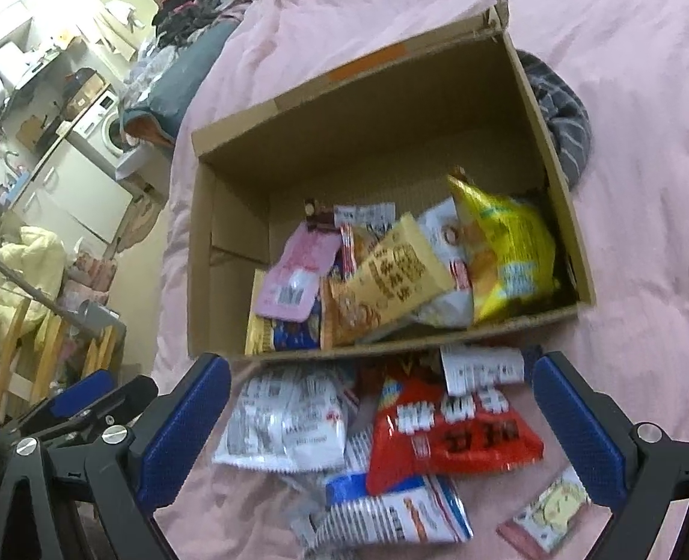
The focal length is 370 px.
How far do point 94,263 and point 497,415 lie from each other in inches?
95.90

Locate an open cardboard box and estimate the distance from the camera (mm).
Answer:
(373, 85), 237 mm

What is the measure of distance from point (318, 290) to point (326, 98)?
146 millimetres

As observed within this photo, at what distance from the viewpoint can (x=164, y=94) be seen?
52.4cm

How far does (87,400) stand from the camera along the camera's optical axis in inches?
8.58

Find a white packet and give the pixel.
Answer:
(285, 422)

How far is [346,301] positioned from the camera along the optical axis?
0.256 metres

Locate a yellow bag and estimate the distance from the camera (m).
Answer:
(508, 248), 0.196 m

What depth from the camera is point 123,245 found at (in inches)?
87.08

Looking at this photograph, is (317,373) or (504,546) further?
(317,373)

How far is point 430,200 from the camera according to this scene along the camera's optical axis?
296mm

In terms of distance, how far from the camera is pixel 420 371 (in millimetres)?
224

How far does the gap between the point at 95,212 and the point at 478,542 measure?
279.2cm

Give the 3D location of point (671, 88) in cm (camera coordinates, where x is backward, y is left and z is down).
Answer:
(-21.6, -31.7, -18.2)

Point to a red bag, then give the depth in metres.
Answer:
(451,437), 0.186 metres

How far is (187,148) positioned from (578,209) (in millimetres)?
539

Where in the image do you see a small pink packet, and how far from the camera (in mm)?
(547, 515), 158 mm

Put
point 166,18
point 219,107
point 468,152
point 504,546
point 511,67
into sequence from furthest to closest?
point 166,18, point 219,107, point 468,152, point 511,67, point 504,546

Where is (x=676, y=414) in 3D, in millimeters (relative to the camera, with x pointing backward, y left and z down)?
(-141, -191, 86)

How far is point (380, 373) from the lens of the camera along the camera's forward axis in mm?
243

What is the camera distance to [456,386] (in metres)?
0.178

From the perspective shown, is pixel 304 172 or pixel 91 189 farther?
pixel 91 189
